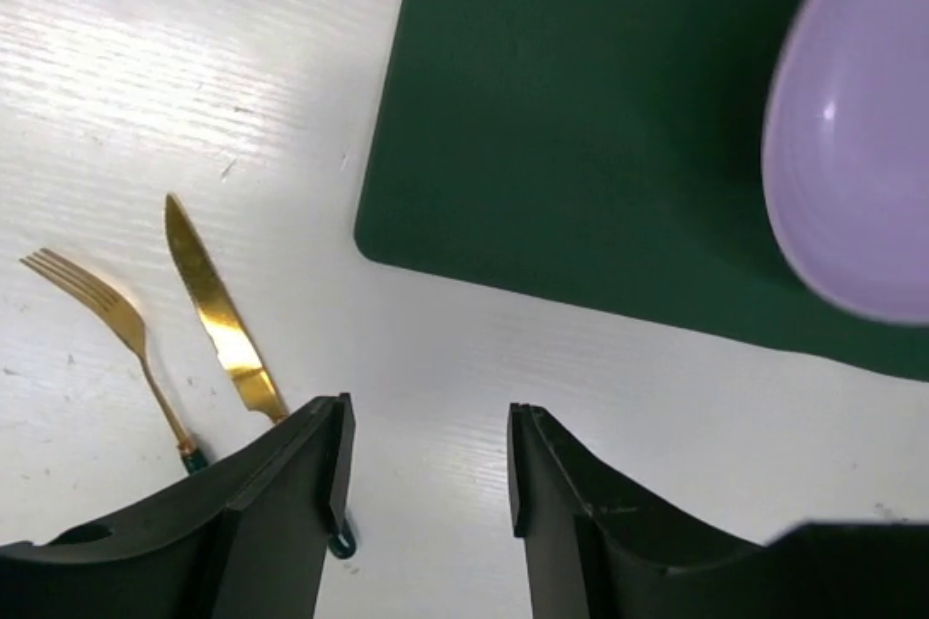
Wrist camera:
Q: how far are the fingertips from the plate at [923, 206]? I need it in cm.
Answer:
24.5 cm
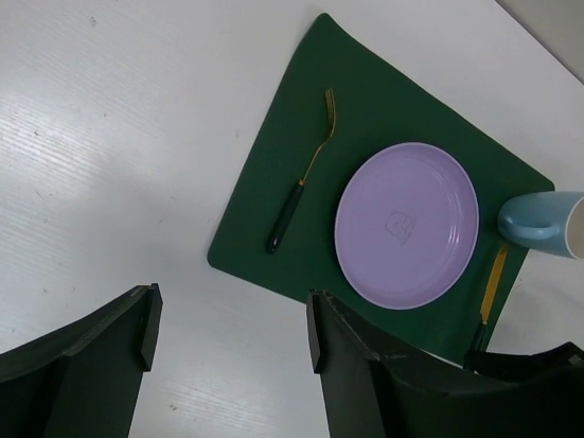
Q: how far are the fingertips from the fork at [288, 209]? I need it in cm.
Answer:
32.7 cm
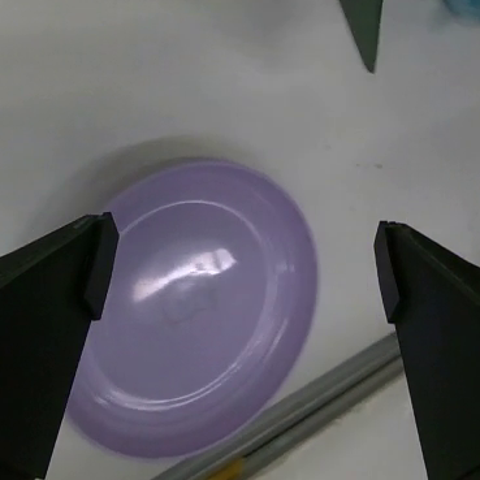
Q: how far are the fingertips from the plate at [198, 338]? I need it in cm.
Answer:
23.6 cm
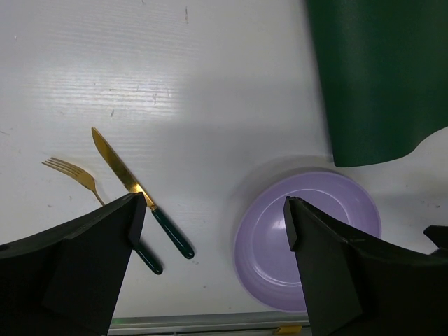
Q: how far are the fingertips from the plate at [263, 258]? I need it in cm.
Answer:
24.8 cm
